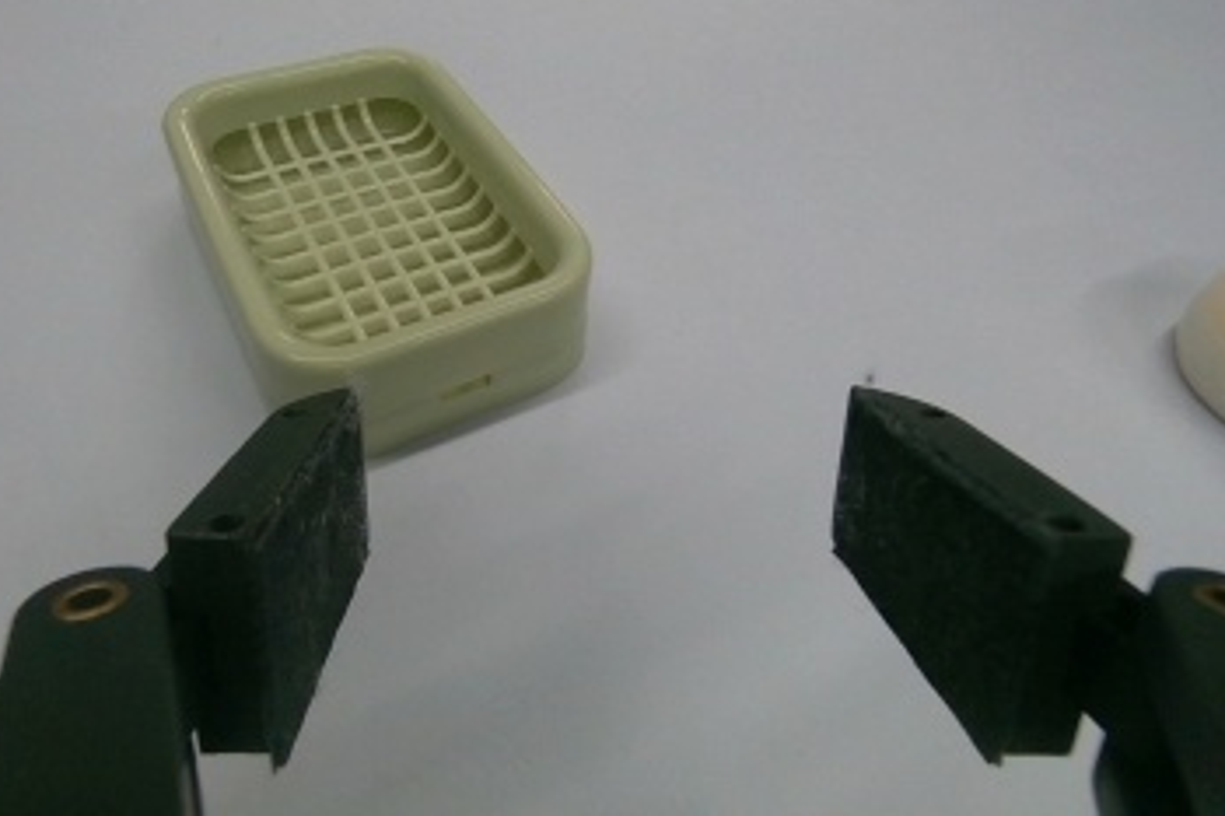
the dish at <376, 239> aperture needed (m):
0.085
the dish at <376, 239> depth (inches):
8.2
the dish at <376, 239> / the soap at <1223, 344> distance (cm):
22.9
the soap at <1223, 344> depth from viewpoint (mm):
201
